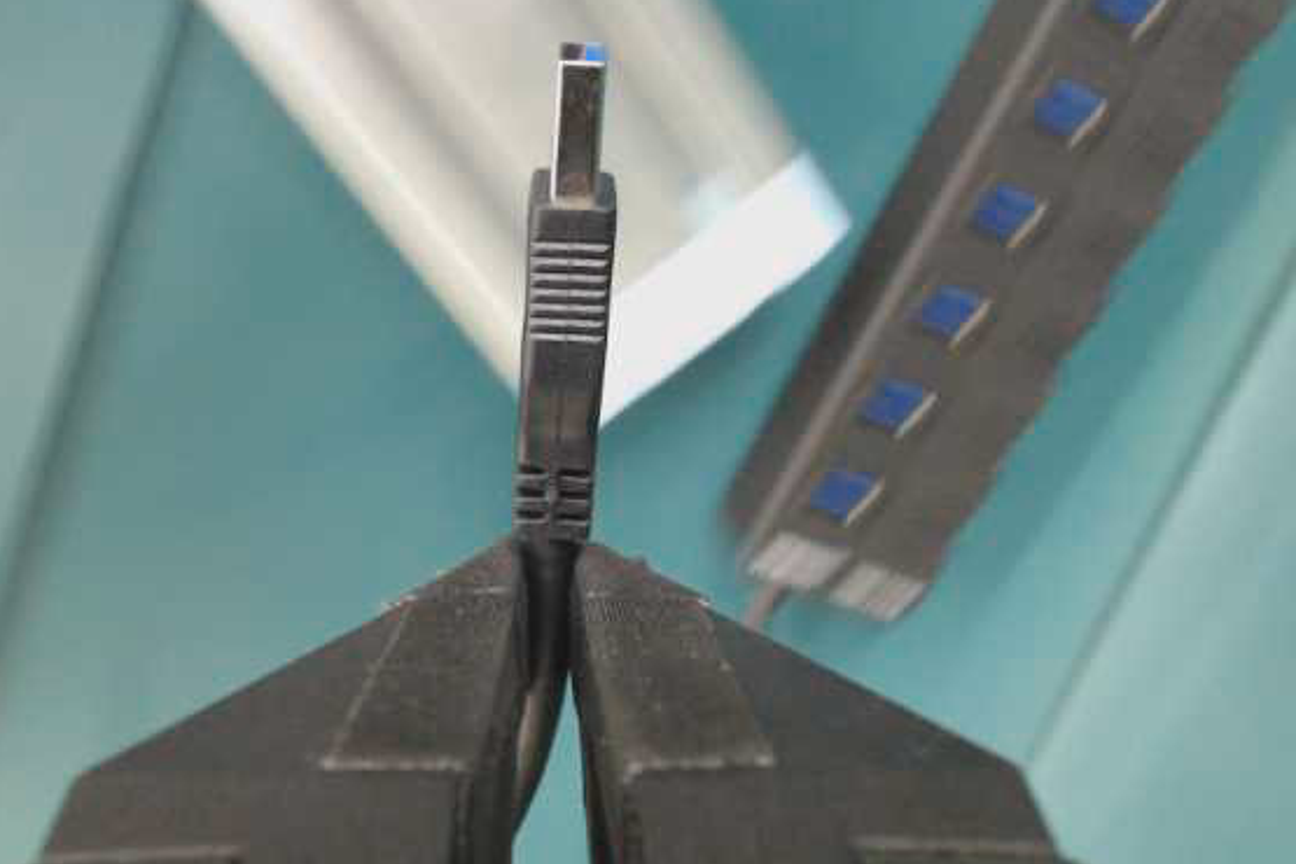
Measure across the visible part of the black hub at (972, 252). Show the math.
True span: about 4.6 cm
Edges: (886, 199), (1090, 325)
Span in the image = sqrt((1090 - 886)^2 + (325 - 199)^2) = 240 px
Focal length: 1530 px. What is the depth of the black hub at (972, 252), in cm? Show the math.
Distance from the camera = focal length * true span / span in the image = 1530 * 4.6 / 240 = 29.3 cm
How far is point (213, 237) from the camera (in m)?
0.279
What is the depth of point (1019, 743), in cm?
37.1
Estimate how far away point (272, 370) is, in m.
0.292
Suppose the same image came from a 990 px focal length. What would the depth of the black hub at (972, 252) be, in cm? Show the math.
Distance from the camera = focal length * true span / span in the image = 990 * 4.6 / 240 = 19.0 cm
